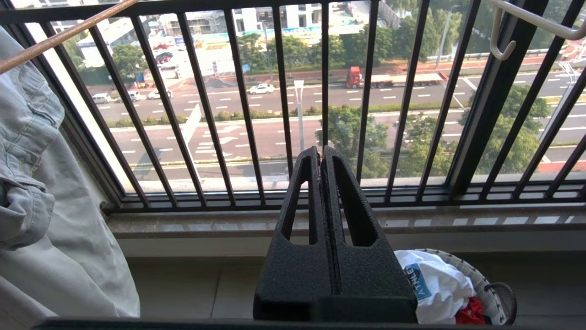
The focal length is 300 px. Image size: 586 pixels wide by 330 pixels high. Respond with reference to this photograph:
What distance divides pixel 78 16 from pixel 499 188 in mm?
1527

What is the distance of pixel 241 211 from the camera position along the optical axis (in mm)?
1250

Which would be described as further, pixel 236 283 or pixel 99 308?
pixel 236 283

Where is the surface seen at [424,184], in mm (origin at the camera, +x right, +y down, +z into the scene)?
(500, 60, 1135)

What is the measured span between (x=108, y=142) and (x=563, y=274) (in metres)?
1.88

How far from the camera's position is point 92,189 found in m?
1.20

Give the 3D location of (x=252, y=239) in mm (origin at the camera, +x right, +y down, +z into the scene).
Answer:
(-170, 300, 1255)

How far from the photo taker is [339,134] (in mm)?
1036

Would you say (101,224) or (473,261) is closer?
(101,224)

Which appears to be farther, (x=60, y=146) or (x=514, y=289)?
(x=514, y=289)

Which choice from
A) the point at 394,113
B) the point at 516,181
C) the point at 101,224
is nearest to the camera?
the point at 101,224

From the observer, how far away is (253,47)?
32.90 inches

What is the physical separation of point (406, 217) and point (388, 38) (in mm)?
701

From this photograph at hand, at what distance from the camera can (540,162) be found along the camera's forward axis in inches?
43.86

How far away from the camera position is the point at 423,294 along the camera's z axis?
32.31 inches

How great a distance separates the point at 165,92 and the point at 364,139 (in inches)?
25.68

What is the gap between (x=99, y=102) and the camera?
972 millimetres

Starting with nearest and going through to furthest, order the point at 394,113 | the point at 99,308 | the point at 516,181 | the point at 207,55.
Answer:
the point at 99,308
the point at 207,55
the point at 394,113
the point at 516,181

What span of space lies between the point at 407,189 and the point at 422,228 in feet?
0.54

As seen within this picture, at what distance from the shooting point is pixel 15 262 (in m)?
0.47

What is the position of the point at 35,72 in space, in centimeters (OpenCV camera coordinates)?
(-46.1, -17.1, 53.3)

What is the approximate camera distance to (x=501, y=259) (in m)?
1.31

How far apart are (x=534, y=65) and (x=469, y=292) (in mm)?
687
